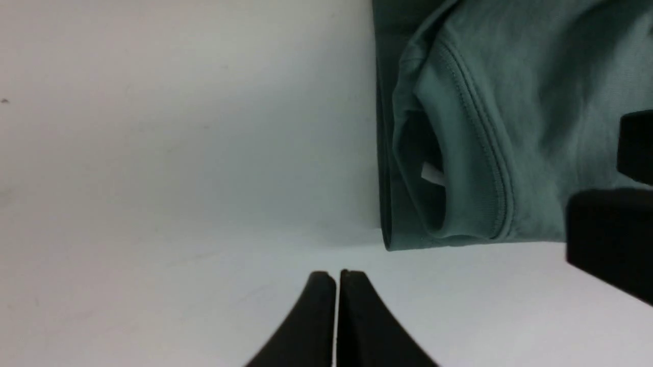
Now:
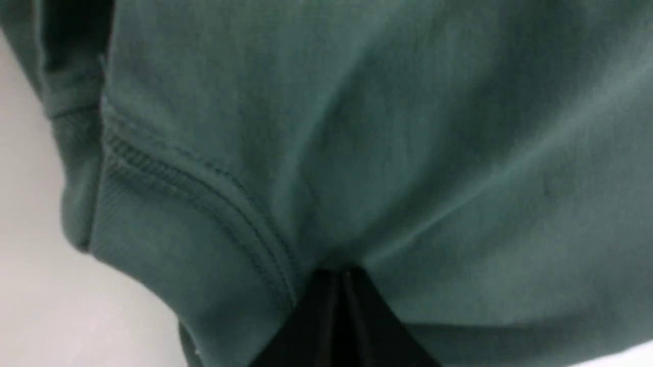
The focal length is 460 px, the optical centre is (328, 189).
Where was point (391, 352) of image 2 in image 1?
on the gripper
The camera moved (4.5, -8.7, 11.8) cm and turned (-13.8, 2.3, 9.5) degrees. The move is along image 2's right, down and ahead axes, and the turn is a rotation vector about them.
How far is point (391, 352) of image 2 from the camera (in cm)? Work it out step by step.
Same point in image 1: it moves with the camera, so can't triangulate
Depth ≈ 7.8 cm
